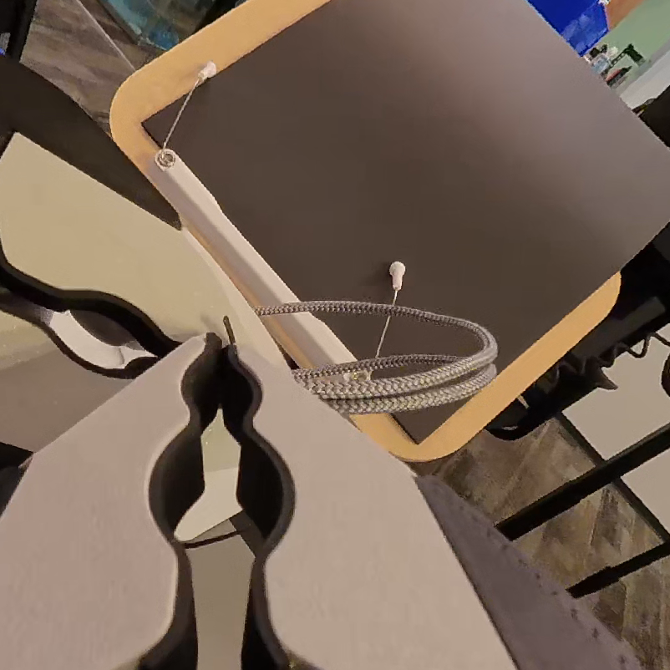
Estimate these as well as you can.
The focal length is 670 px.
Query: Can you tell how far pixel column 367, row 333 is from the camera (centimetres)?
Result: 45.6
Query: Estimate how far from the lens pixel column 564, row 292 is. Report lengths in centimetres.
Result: 51.0
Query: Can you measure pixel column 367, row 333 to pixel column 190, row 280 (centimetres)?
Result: 30.7
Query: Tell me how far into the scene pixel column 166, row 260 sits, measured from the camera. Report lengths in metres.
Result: 0.151
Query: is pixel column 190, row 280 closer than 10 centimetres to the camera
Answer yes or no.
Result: No.
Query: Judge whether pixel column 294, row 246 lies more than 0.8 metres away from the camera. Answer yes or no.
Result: No.
